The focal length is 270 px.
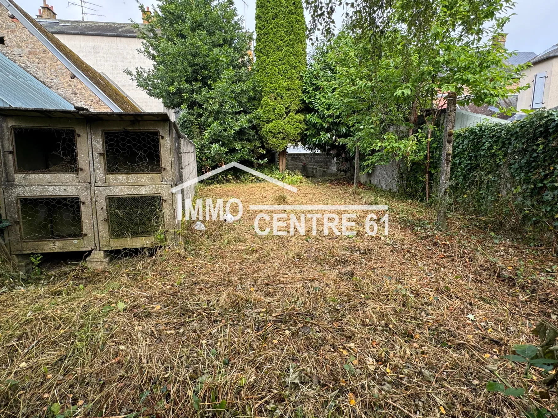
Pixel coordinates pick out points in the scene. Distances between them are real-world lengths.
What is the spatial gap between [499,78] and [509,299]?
331cm

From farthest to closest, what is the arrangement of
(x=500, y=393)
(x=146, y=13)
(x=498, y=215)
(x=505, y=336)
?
(x=146, y=13)
(x=498, y=215)
(x=505, y=336)
(x=500, y=393)

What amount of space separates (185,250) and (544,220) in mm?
4335

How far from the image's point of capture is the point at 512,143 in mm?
3578

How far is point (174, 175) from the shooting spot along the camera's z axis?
3.26m

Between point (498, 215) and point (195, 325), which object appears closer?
point (195, 325)

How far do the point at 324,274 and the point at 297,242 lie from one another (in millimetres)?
961

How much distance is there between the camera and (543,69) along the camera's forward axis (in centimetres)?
1069

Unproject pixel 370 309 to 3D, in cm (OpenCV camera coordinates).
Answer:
(72, 79, 214)

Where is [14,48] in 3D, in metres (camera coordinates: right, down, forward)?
(-5.88, -3.58, 6.04)

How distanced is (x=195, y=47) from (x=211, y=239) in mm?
7444

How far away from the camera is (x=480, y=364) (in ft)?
5.38

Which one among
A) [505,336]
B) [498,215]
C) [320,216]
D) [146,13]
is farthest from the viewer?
[146,13]

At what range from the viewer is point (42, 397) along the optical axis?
4.70 ft

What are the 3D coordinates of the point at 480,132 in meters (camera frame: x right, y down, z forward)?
(3.18, -1.20, 4.22)

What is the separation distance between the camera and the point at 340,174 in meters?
11.6

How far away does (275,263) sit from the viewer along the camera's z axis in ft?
9.86

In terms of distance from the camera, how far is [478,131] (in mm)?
4273

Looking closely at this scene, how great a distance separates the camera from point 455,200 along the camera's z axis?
15.6 ft

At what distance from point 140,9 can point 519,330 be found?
12.8 m

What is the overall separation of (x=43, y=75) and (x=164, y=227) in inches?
235

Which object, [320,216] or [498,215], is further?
[320,216]

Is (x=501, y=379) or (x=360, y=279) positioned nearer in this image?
(x=501, y=379)
